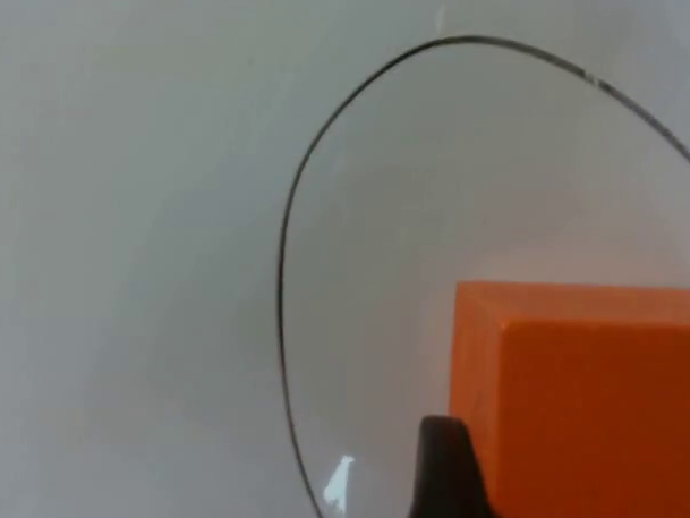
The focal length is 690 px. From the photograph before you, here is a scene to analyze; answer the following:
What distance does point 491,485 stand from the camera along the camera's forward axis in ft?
0.300

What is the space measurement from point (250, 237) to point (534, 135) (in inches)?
2.42

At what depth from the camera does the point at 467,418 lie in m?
0.114

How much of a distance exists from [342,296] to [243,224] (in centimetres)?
2.6

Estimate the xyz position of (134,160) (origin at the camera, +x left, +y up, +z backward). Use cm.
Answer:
(4.4, 2.0, -14.4)

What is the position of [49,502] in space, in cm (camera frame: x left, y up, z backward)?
(6.4, -5.3, -15.0)

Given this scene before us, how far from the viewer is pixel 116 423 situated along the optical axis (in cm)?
14.8

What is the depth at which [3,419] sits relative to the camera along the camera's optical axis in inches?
5.88

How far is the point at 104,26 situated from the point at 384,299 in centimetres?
8.0

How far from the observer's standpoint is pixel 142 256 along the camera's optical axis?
0.146m

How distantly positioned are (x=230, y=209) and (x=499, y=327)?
0.071 meters

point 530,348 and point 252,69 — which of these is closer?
point 530,348

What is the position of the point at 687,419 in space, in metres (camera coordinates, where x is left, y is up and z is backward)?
(-0.045, -0.021, -0.091)

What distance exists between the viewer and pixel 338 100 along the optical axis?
0.142 meters

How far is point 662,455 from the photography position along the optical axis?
0.090 metres

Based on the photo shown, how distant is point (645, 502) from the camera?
0.294 feet

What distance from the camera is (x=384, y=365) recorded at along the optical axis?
0.145 metres

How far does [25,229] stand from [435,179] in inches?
3.39

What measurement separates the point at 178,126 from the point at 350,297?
0.050 meters

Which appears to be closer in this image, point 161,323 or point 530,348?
point 530,348

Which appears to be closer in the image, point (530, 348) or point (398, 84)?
point (530, 348)
